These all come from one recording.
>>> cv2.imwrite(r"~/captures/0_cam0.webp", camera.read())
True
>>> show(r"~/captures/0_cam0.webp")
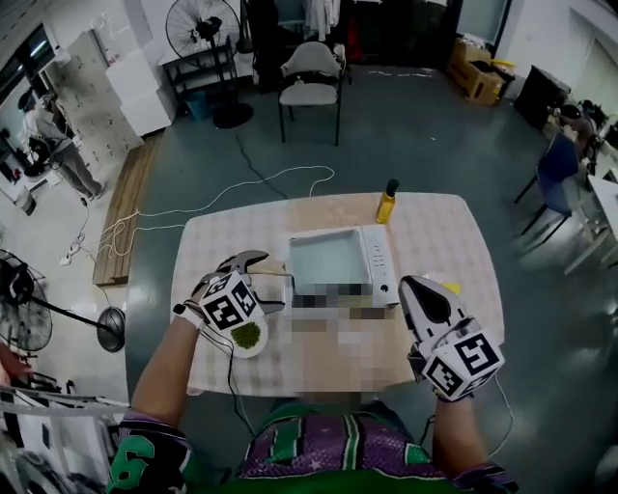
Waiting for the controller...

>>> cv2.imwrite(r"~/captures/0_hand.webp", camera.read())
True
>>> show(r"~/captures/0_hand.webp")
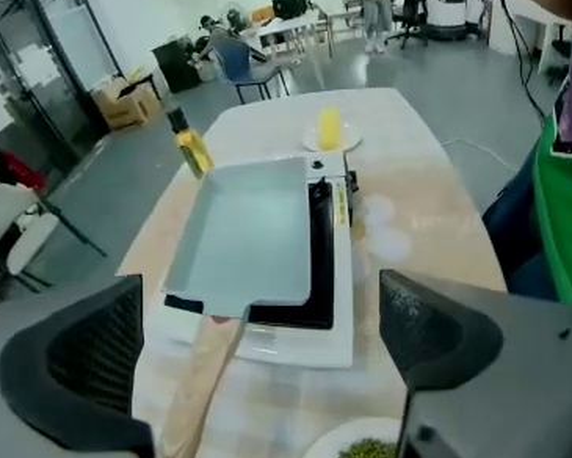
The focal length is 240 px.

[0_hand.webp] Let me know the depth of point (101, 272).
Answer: About 151 cm.
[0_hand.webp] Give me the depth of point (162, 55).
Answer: About 294 cm.
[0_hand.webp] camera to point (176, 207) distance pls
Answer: About 57 cm.
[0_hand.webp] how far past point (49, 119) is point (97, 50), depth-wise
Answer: About 44 cm.
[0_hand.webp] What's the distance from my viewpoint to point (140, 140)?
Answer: About 262 cm.
